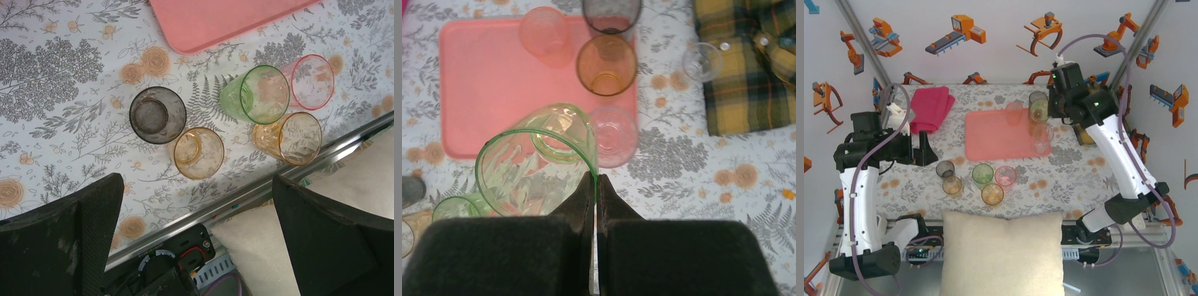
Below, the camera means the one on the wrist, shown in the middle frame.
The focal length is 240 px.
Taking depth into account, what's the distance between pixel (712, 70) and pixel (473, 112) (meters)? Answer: That's roughly 0.453 m.
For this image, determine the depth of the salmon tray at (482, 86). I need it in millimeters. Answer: I'd say 473 mm.
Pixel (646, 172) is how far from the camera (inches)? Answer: Its depth is about 18.3 in.
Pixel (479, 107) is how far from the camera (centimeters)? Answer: Pixel (479, 107) sits about 47.4 cm away.
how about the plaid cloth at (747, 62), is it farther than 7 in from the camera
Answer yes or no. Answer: Yes
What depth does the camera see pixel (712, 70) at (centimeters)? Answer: Maybe 41.5 cm.
